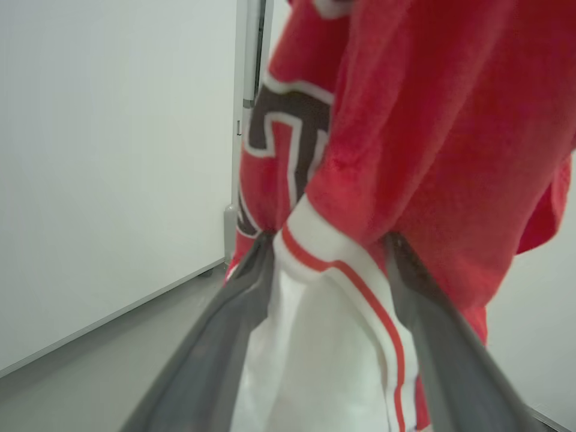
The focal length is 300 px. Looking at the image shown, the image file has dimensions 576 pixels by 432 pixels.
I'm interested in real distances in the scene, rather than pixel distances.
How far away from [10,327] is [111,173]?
0.315 m

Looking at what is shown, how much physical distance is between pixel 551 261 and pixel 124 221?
79.4cm

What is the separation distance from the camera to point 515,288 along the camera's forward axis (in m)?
0.510

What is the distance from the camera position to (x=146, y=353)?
2.246 ft

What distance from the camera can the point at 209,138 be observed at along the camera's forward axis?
66.9cm

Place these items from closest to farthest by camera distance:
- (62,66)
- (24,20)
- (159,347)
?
(24,20) → (62,66) → (159,347)

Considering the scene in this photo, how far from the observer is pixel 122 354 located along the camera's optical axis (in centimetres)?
67.8

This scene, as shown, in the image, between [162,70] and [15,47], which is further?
[162,70]

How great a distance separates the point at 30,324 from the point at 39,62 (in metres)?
0.446

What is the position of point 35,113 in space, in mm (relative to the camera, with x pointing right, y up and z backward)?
(-352, 143, -436)

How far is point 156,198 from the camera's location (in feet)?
2.102

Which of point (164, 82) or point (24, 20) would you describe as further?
point (164, 82)

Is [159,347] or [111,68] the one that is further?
[159,347]

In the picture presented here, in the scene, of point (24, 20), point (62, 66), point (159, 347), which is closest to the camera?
point (24, 20)

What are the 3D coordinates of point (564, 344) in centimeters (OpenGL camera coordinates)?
(50.9, -23.9, -48.0)

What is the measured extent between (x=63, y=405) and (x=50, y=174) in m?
0.431

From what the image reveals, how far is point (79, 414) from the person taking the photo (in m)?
0.565

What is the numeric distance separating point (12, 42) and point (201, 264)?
57.8 centimetres

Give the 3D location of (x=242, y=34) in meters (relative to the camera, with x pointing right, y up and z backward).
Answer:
(-0.094, 0.379, -0.621)

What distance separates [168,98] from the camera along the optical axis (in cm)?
56.4

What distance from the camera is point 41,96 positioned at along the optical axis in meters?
0.433

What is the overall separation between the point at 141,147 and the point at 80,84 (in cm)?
13.6

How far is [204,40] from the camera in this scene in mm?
566
